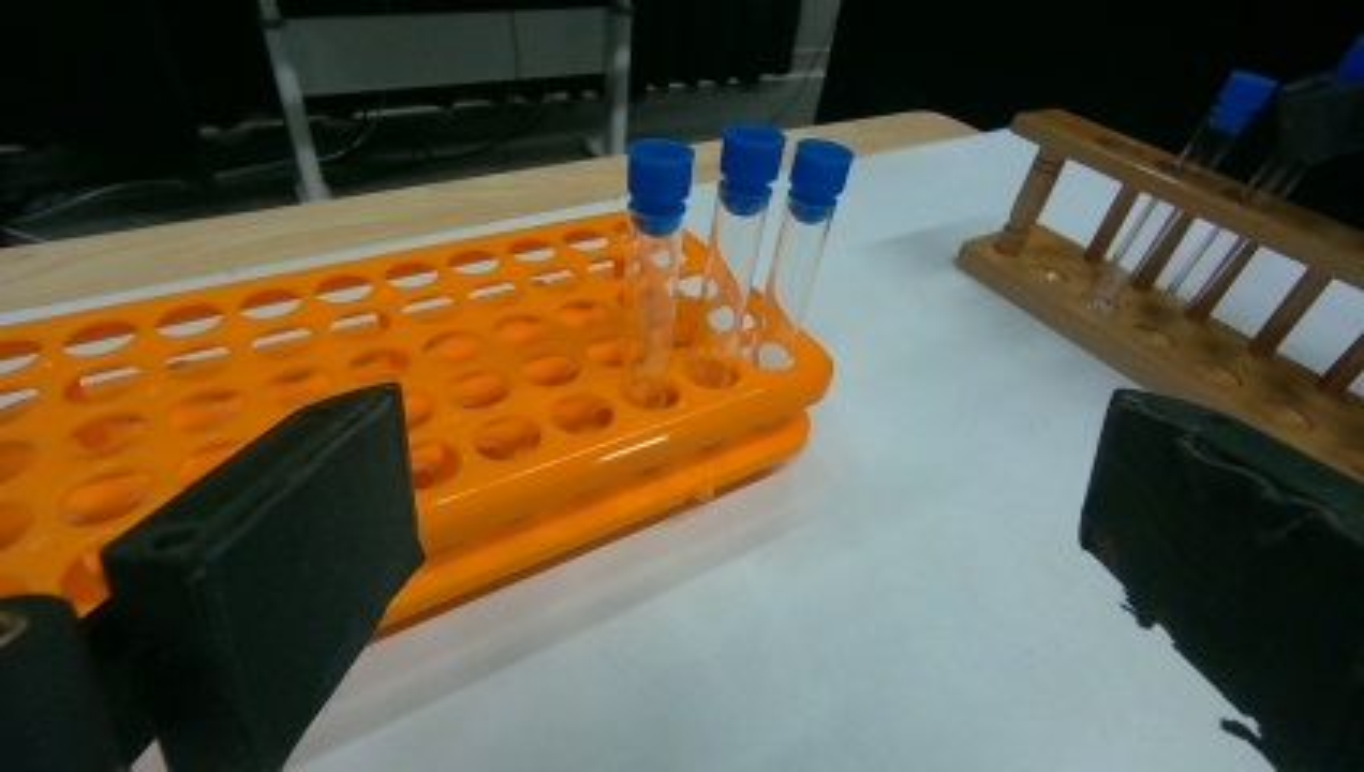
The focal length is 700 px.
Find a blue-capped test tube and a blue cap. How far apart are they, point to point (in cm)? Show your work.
Blue-capped test tube: at (751, 139), depth ≈ 17.5 cm
Blue cap: at (661, 156), depth ≈ 16.5 cm
Gap in the image plane ≈ 2.4 cm
Depth gap = 17.5 − 16.5 = 1.0 cm
Straight-line distance = √(gap in the image plane² + depth gap²) = √(2.4² + 1.0²) = 2.6 cm
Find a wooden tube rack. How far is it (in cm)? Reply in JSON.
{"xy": [1195, 361], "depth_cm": 31.6}
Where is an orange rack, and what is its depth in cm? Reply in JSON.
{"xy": [143, 381], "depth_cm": 19.3}
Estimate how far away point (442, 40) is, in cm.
153.7
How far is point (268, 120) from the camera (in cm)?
186.7
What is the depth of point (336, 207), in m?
0.408
